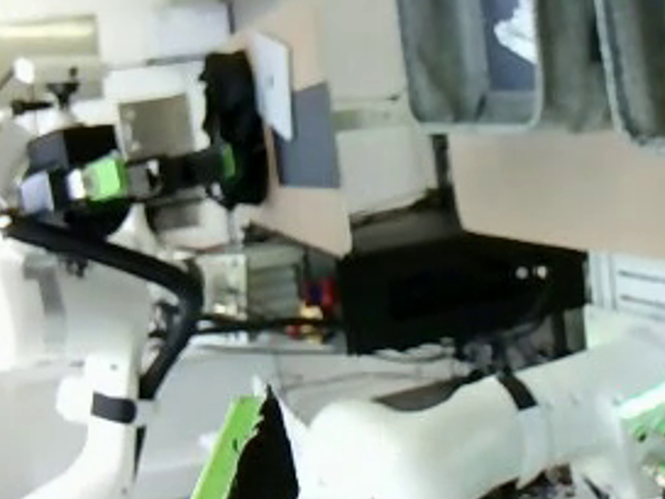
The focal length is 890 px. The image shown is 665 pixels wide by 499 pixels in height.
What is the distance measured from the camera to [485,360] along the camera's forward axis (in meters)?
2.99

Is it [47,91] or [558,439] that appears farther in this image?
[558,439]

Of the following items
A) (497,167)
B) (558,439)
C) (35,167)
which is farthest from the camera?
(497,167)

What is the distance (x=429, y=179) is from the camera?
3374 millimetres

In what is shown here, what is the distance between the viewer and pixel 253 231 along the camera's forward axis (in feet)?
8.83

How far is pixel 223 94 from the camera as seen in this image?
2495 millimetres

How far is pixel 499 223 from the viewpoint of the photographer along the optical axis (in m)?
0.99

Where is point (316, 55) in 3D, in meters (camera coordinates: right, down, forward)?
(-0.040, -0.431, 1.971)

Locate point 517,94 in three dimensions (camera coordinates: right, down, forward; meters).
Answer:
(0.186, -0.158, 0.889)

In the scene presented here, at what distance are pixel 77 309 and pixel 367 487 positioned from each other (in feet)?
1.00

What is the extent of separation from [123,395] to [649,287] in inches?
23.10

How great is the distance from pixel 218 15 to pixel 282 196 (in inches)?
170.25

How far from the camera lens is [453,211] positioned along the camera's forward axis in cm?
233.6

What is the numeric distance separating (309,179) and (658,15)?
5.078 feet

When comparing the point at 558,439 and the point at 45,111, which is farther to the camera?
the point at 558,439

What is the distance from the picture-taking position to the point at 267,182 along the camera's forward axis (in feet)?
8.03

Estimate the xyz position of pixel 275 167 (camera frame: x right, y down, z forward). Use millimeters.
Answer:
(-154, -213, 2357)

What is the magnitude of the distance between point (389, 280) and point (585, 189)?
123.2cm

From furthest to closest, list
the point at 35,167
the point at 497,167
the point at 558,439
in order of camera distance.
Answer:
1. the point at 497,167
2. the point at 558,439
3. the point at 35,167

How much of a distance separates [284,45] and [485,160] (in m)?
1.24

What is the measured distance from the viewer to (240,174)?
2.50m

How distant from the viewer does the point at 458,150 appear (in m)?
1.06
